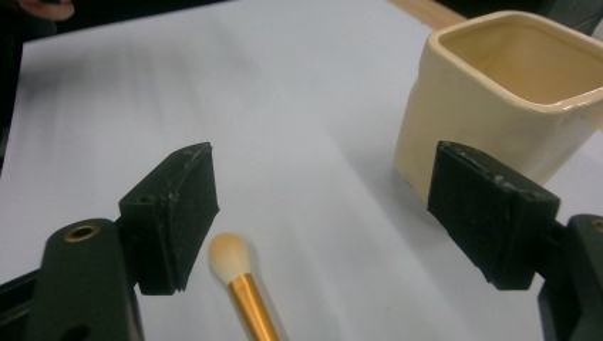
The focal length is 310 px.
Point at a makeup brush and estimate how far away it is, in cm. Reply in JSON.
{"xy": [229, 259], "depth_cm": 19.5}
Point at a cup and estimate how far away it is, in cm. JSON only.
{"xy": [505, 98], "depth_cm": 13.9}
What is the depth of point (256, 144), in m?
0.281
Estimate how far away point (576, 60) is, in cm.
17.4
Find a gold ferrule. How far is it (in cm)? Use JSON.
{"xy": [243, 287], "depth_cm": 18.5}
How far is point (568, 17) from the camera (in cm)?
146.3
